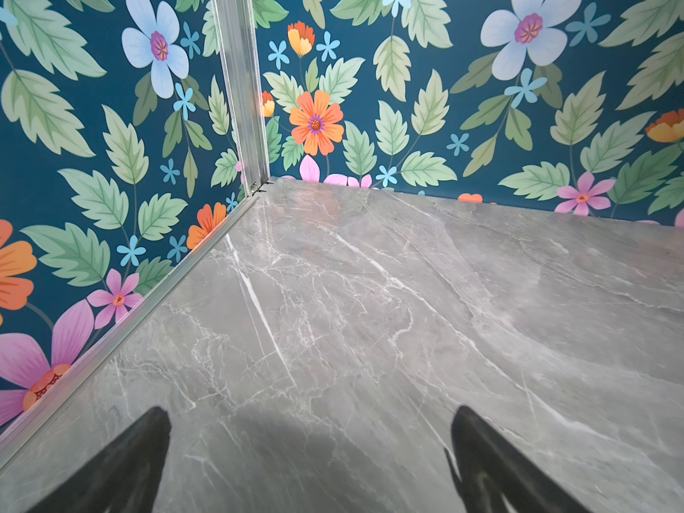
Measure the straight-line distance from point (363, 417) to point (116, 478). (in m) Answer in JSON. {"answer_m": 0.147}
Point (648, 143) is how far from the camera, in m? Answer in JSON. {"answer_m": 0.358}
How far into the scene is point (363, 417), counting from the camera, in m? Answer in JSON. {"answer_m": 0.186}
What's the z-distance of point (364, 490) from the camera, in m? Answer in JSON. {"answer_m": 0.157}
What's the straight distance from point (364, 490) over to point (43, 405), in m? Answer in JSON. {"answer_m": 0.224}
